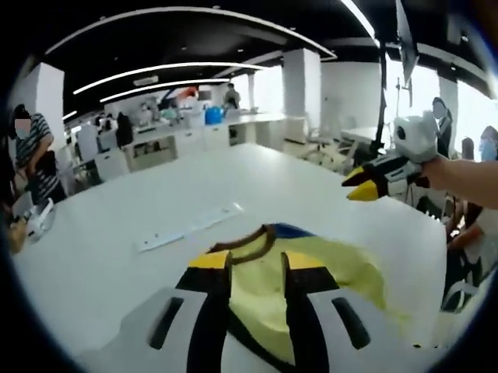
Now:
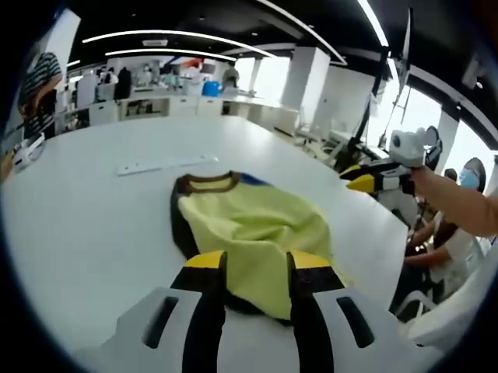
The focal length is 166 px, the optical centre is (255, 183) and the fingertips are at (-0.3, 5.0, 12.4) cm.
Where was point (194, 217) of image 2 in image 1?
[240, 302]
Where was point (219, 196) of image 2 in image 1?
[260, 263]
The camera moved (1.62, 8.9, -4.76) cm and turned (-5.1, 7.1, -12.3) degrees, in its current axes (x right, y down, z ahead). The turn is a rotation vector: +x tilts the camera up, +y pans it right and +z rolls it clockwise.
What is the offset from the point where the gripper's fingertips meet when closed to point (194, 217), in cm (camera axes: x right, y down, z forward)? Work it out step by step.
Same point in image 1: (240, 302)
Lens distortion: too large to triangulate
Estimated depth ≈ 21.6 cm
Right of the camera ≈ -8.4 cm
Down from the camera ≈ 4.9 cm
From the fingertips = (right, down, depth) - fingertips = (-8.4, 4.9, 21.6) - (-0.3, 5.0, 12.4) = (-8.1, -0.1, 9.2) cm
Between the fingers? no
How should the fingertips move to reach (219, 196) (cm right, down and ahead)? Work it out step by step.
Same point in image 1: (260, 263)
Lens distortion: too large to triangulate
Estimated depth ≈ 33.2 cm
Right of the camera = (x - centre x) × depth / focal length = (219 - 255) × 33.2 / 166 = -7.2 cm
Down from the camera = (y - centre y) × depth / focal length = (196 - 183) × 33.2 / 166 = 2.6 cm
From the fingertips = (right, down, depth) - fingertips = (-7.2, 2.6, 33.2) - (-0.3, 5.0, 12.4) = (-6.9, -2.4, 20.8) cm
Between the fingers? no
